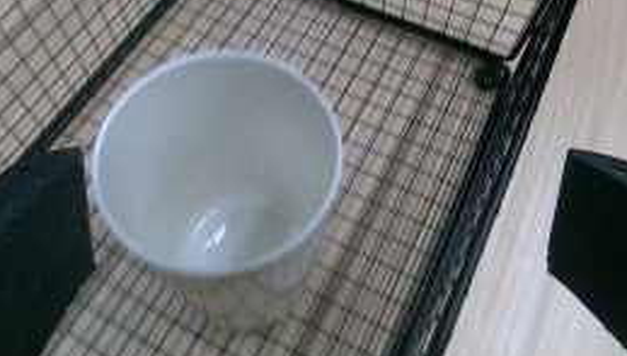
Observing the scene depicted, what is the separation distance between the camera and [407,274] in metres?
0.249

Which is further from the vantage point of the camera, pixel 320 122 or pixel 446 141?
pixel 446 141

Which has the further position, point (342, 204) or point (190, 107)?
point (342, 204)

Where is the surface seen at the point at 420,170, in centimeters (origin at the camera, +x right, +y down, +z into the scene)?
(5.3, -0.4, 27.2)

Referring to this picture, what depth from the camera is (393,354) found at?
230mm

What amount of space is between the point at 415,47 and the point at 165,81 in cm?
18.3

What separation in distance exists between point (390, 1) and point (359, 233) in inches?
6.08

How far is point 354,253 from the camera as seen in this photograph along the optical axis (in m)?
0.253

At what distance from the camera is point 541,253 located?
0.846 ft

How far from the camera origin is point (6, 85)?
28.5 centimetres

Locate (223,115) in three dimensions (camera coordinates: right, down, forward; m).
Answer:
(-0.034, -0.024, 0.194)

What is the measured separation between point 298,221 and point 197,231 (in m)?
0.049

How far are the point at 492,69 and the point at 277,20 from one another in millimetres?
127

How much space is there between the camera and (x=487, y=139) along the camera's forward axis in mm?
273

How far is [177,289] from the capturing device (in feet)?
0.533

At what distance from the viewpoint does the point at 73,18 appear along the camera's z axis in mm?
309

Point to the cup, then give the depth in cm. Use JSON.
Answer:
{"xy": [216, 178], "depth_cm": 23.8}

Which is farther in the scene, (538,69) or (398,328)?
(398,328)
